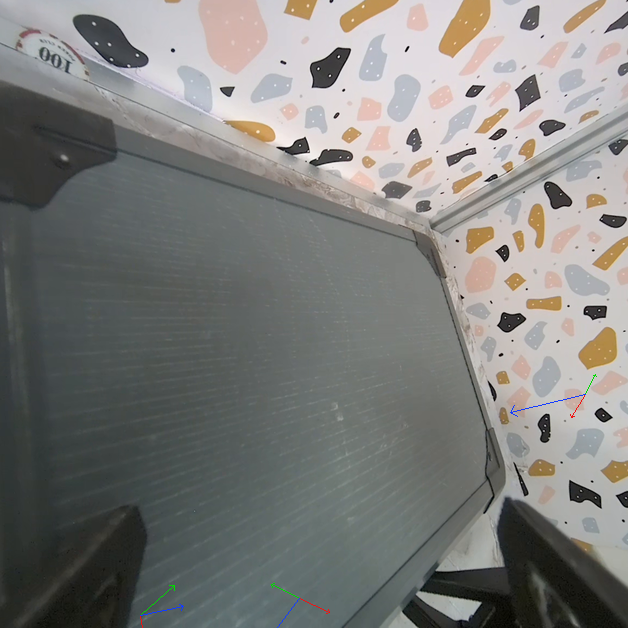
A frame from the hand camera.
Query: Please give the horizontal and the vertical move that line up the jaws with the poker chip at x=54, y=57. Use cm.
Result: Left by 17.3 cm and up by 12.2 cm
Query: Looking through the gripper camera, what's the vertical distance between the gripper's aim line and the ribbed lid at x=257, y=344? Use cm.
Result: Up by 1.3 cm
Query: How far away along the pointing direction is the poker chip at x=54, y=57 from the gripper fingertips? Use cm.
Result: 22.3 cm
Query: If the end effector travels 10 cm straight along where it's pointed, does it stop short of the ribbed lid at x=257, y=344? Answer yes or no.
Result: No
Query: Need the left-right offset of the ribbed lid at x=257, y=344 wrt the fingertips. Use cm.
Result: Left by 2.5 cm
